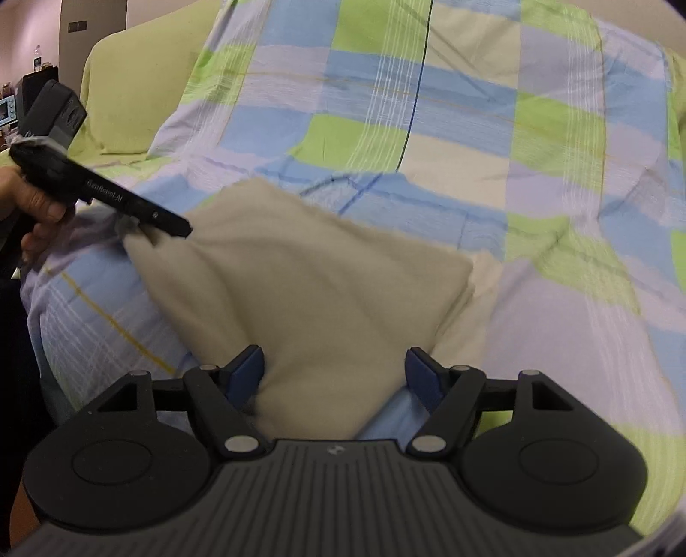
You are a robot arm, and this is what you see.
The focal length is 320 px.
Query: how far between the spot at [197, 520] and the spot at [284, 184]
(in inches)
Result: 14.7 in
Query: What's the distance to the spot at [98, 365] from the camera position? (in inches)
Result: 6.6 in
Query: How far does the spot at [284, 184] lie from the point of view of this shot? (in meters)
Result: 0.377 m
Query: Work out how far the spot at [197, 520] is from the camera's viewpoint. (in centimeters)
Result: 3.6 cm
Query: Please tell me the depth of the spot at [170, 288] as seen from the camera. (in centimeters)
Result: 20.1 cm
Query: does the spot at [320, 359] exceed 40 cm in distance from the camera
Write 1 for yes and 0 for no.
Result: 0
